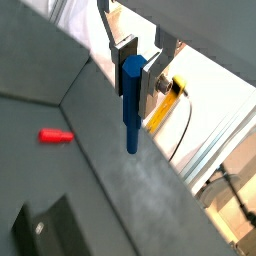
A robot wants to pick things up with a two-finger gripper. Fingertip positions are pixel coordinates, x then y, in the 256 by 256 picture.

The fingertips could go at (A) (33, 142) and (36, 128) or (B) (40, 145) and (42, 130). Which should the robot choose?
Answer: B

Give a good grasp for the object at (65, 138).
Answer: [[52, 129], [60, 149]]

